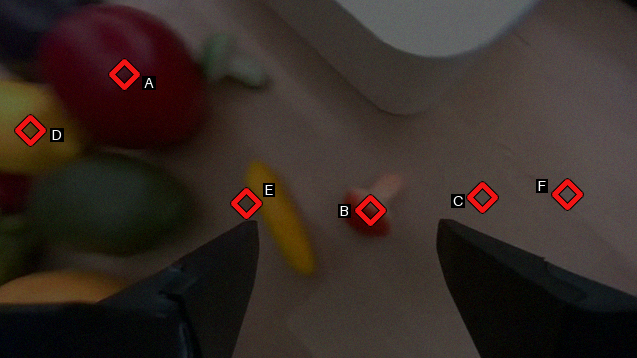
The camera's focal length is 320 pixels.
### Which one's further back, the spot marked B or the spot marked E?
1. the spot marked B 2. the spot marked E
2.

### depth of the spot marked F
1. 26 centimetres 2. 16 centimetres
2.

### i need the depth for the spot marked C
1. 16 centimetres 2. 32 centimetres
1.

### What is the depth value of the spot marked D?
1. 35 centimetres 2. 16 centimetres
2.

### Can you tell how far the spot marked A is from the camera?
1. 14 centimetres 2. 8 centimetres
1.

